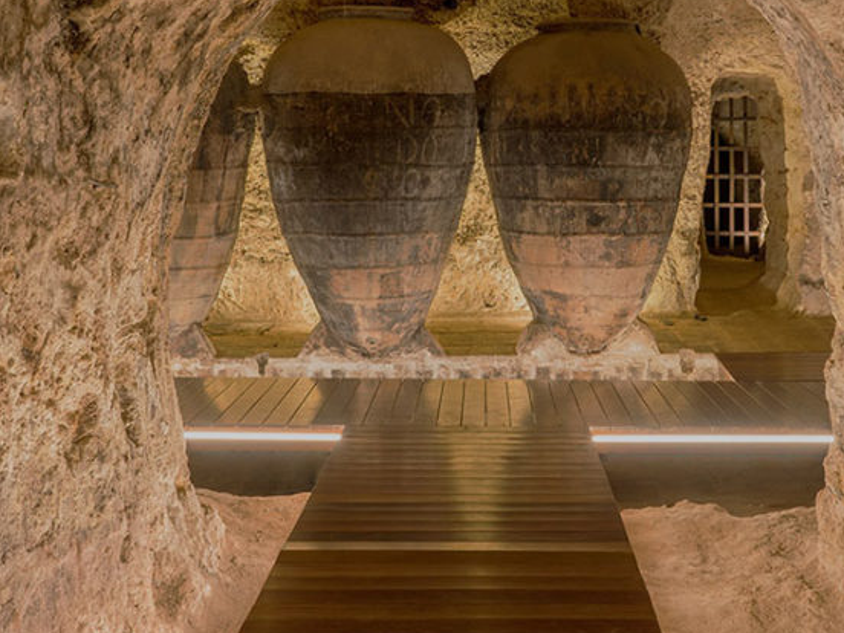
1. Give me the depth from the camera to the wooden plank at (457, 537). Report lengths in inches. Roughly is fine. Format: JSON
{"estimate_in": 160}
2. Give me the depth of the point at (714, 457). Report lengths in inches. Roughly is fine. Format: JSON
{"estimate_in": 219}
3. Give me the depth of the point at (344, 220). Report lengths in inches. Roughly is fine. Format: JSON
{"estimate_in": 236}
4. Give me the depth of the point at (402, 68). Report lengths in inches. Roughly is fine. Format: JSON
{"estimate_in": 236}
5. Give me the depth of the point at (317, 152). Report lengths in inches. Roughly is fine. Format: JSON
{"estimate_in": 234}
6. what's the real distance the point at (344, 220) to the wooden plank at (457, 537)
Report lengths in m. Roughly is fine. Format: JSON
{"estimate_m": 2.33}
